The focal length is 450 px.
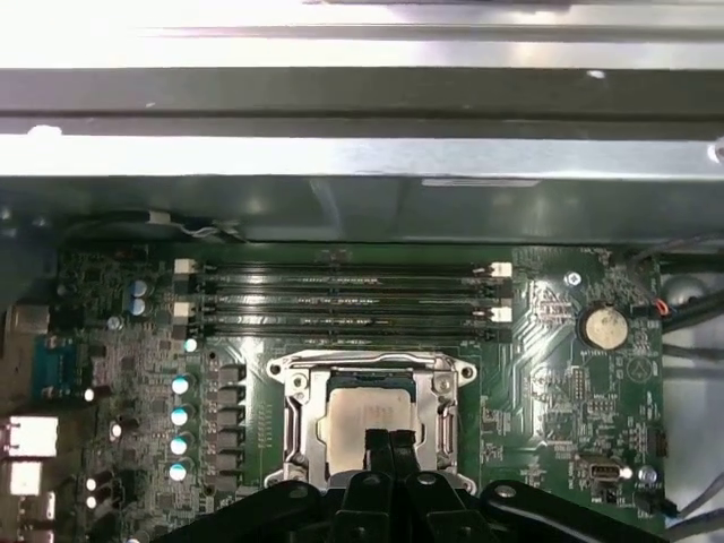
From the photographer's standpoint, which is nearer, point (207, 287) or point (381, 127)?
point (381, 127)

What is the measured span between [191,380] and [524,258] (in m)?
0.175

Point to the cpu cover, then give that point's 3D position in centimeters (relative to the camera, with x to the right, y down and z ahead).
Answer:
[373,364], at (0.7, 4.3, 21.9)

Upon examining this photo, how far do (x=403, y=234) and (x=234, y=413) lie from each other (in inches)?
4.61

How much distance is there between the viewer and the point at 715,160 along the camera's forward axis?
0.074 metres

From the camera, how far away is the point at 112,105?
76 mm

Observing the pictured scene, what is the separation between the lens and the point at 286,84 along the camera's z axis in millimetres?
75

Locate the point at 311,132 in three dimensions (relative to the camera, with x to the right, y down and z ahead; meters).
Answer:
(-0.008, -0.024, 0.076)

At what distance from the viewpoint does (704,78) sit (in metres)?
0.074

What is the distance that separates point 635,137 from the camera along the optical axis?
2.94 inches

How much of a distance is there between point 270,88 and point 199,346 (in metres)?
0.174

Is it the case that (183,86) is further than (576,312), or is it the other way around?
(576,312)

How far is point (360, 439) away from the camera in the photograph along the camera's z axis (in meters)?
0.211

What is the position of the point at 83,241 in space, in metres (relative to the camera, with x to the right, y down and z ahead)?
(-0.141, -0.018, 0.227)

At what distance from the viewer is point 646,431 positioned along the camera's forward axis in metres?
0.217

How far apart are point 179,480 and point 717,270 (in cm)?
29.7

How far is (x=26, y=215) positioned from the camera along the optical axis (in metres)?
0.166

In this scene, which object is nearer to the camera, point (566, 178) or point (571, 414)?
point (566, 178)
